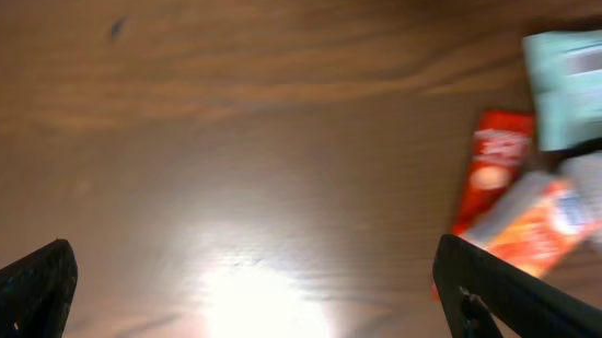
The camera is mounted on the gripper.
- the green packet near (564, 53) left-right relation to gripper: right
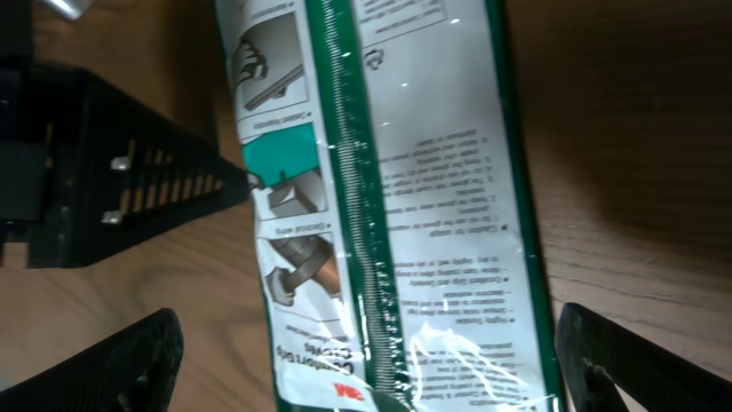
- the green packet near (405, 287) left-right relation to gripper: right
